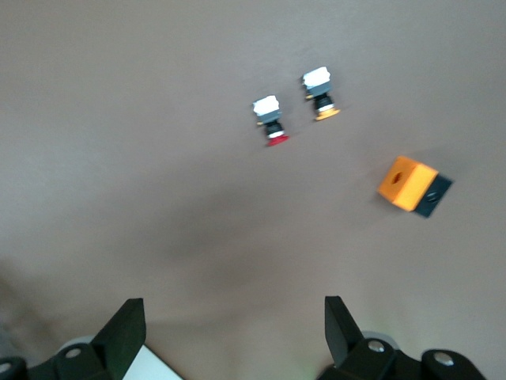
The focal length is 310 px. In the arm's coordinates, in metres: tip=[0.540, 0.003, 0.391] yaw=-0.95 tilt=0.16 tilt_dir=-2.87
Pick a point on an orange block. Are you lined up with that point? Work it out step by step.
Orange block: at (408, 180)
Where the gripper would land: (258, 165)
Offset right in the picture: about 0.234 m
Offset up in the picture: about -0.010 m
Picture right, in the arm's axes = (cos(yaw), sin(yaw)) = (cos(-0.95), sin(-0.95)) = (0.582, -0.813)
Picture up, in the arm's axes = (-sin(yaw), cos(yaw)) = (0.813, 0.582)
Move = offset right * picture right + offset up * picture up = 0.234 * (0.582, -0.813) + (-0.010) * (0.813, 0.582) = (0.128, -0.196) m
Goal = tip + move = (0.540, 0.003) + (0.128, -0.196) = (0.668, -0.193) m
Length of the move = sqrt(0.128^2 + (-0.196)^2) = 0.234 m
Lined up (within 0.02 m)? 0.234 >= 0.02, so no
